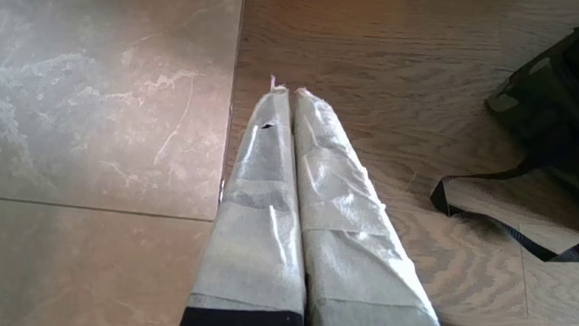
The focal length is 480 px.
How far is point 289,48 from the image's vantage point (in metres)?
0.800

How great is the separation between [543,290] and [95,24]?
79.9 centimetres

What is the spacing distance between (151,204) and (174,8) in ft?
1.128

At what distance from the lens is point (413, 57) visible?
0.818 m

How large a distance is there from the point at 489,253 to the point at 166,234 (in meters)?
0.465

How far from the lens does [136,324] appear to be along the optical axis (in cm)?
64.6

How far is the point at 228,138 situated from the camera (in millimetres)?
740

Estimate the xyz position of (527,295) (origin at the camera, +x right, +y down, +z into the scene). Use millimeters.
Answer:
(330, 183, 719)

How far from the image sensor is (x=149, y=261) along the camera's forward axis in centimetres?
67.1

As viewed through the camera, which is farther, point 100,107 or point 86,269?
point 100,107

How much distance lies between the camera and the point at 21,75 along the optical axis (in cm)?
73.2

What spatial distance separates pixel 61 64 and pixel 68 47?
0.105 feet

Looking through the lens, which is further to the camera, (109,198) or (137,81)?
(137,81)

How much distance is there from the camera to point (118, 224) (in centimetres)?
68.0

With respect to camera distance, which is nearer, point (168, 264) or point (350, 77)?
point (168, 264)

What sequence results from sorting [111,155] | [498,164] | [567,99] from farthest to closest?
[498,164], [111,155], [567,99]

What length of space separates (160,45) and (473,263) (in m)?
0.585

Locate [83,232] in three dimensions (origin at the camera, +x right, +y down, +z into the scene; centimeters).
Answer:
(-29.6, 9.9, 67.2)

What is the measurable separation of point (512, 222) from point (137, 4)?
27.19 inches

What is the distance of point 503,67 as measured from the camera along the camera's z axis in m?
0.829

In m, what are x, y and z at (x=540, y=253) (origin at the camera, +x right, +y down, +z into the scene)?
(0.356, 0.127, 0.731)

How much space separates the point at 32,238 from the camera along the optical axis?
2.170 feet

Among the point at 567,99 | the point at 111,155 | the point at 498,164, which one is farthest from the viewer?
the point at 498,164
